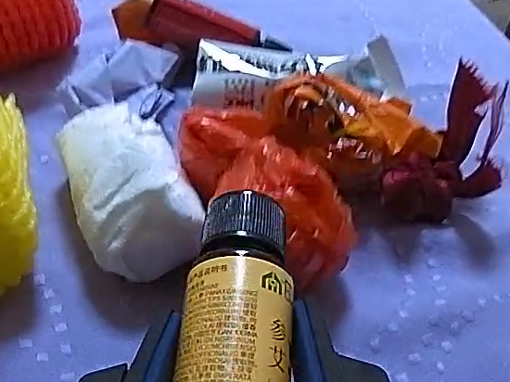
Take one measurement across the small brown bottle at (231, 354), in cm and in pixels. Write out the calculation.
Physical span ~ 2.1 cm
Endpoints: (178, 348), (289, 362)
Span in the image = sqrt((289 - 178)**2 + (362 - 348)**2) = 112 px
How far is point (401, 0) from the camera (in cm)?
37.3
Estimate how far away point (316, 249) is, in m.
0.16
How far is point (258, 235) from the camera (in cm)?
12.1
